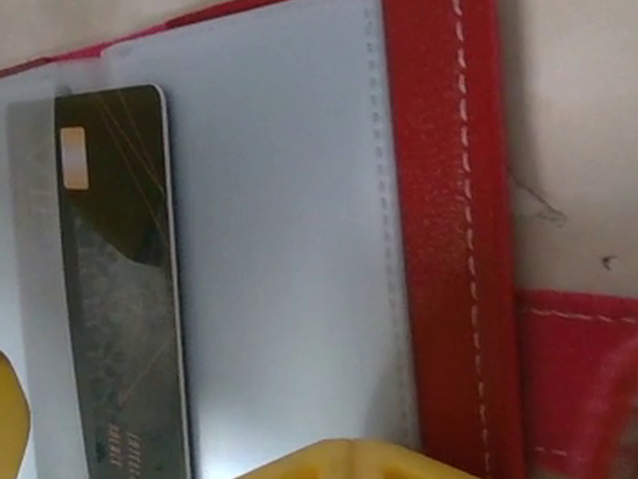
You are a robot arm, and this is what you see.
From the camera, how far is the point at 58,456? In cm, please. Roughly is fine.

The depth is 15 centimeters.

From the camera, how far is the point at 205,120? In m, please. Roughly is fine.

I'd say 0.11 meters.

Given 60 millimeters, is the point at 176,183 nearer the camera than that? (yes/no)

no

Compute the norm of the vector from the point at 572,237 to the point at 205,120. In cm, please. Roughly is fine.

approx 6 centimeters

